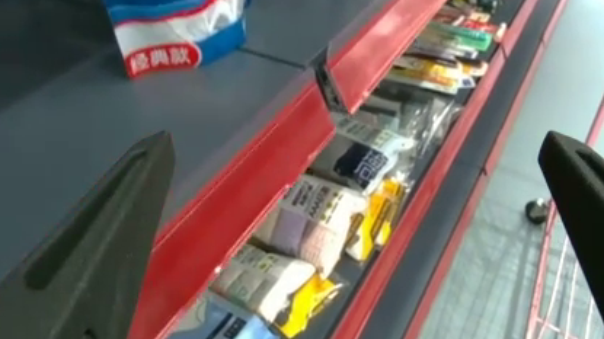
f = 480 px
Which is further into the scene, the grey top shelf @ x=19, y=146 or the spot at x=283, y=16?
spot at x=283, y=16
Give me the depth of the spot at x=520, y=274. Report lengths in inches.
48.3
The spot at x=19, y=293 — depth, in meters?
0.081
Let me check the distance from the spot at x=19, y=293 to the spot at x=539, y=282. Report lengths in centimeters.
117.3
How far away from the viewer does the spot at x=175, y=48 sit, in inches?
12.1
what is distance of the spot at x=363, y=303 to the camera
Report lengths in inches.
26.4
